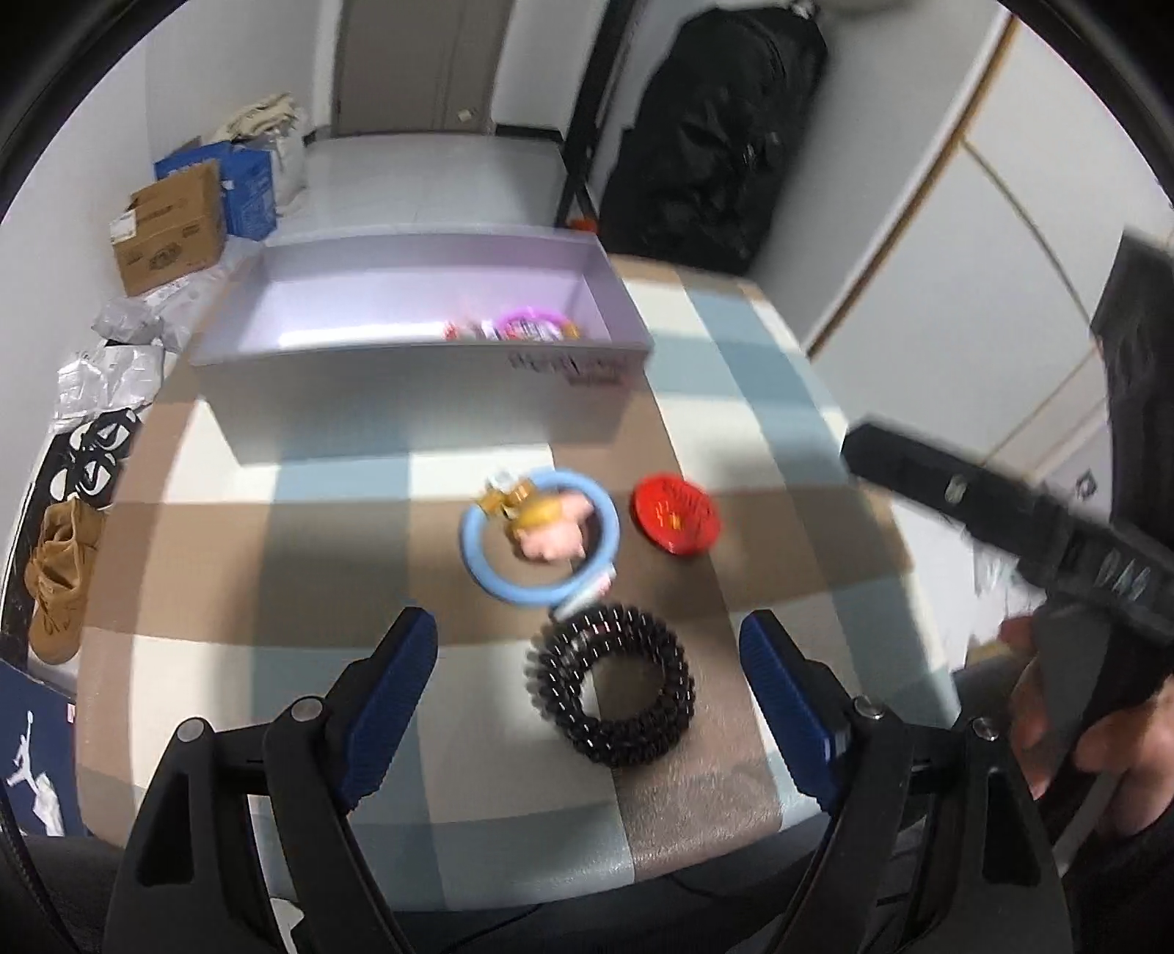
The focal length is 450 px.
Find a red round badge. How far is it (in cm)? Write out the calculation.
Location: (674, 511)
Opposite edges: (642, 480), (709, 547)
Size in the image = √((709 - 642)² + (547 - 480)²) = 95 px
Physical size ≈ 4.1 cm
Distance = focal length · physical size / size in the image = 450 · 4.1 / 95 = 19.4 cm
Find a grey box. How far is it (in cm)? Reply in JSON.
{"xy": [303, 369], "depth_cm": 13.2}
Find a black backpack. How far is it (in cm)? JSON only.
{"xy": [695, 183], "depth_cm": 40.1}
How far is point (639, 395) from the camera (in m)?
0.24
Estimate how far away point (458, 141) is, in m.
1.60
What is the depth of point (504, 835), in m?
0.12
